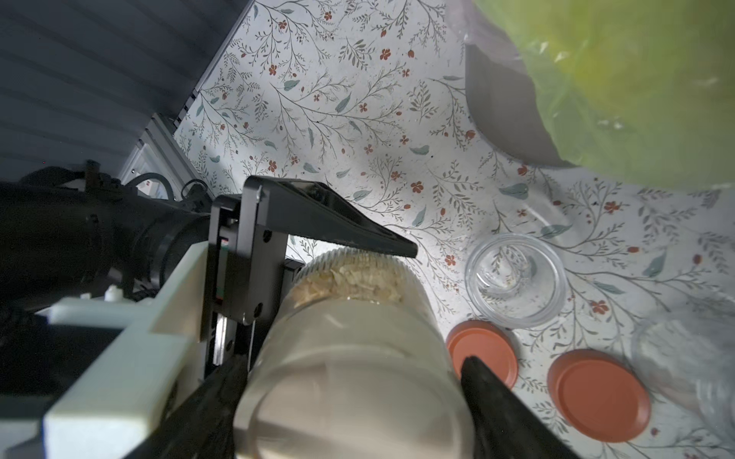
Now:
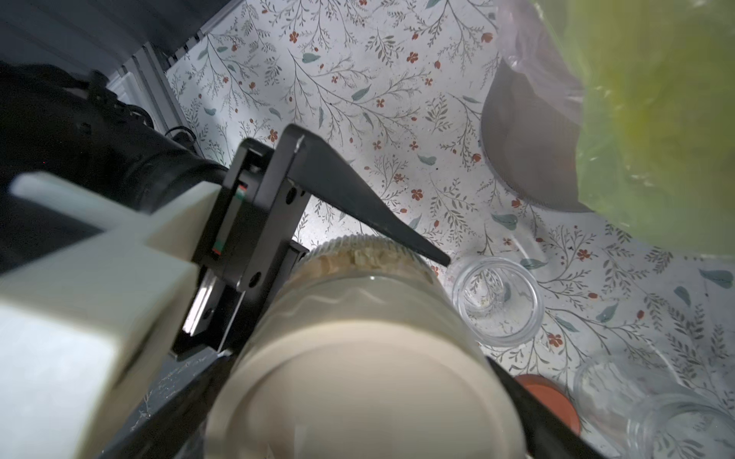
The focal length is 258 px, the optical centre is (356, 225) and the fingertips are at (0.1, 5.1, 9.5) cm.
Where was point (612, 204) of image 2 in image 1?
[595, 155]
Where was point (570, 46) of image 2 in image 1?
[493, 9]
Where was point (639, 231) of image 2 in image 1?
[632, 177]
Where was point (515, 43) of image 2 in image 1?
[463, 15]
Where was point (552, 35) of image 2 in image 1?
[476, 3]
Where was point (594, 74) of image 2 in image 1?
[523, 31]
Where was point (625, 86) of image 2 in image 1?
[556, 35]
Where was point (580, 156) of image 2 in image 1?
[543, 114]
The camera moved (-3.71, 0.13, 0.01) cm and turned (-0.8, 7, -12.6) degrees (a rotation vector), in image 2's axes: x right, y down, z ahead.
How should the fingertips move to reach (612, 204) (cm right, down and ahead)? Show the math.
Same point in image 1: (595, 155)
Lens distortion: small
With the camera's turn undone = (595, 155) rotated by (0.8, -7, 12.6) degrees = (551, 204)
Shift in x = 551 − 612 = -61 px
Pixels from centre = 551 − 356 = 195 px
Depth = (focal length × move right − pixels from centre × move ahead) ÷ shift = (258 × (-3.71) − 195 × 0.01) ÷ (-61) = (-957.18 − 1.95) ÷ (-61) = -959.13 ÷ (-61) = 15.7 cm
Right of the camera = (x − centre x) × depth ÷ focal length = (612 − 356) × 15.7 ÷ 258 = 15.6 cm
Down from the camera = (y − centre y) × depth ÷ focal length = (204 − 225) × 15.7 ÷ 258 = -1.3 cm
Offset = (right, down, depth) − fingertips = (15.6, -1.3, 15.7) − (0.1, 5.1, 9.5) = (15.5, -6.4, 6.2) cm
Would closing now pinch that exact spot? no
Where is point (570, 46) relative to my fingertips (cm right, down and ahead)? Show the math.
Same point in image 1: (493, 9)
Lens distortion: small
With the camera's turn undone = (493, 9) rotated by (0.8, -7, 12.6) degrees = (497, 47)
Shift in x = 497 − 570 = -73 px
Pixels from centre = 497 − 356 = 141 px
Depth = (focal length × move right − pixels from centre × move ahead) ÷ shift = (258 × (-3.71) − 141 × 0.01) ÷ (-73) = (-957.18 − 1.41) ÷ (-73) = -958.59 ÷ (-73) = 13.1 cm
Right of the camera ≈ 10.9 cm
Down from the camera ≈ -8.5 cm
Offset = (right, down, depth) − fingertips = (10.9, -8.5, 13.1) − (0.1, 5.1, 9.5) = (10.8, -13.6, 3.6) cm
Would closing now pinch that exact spot? no
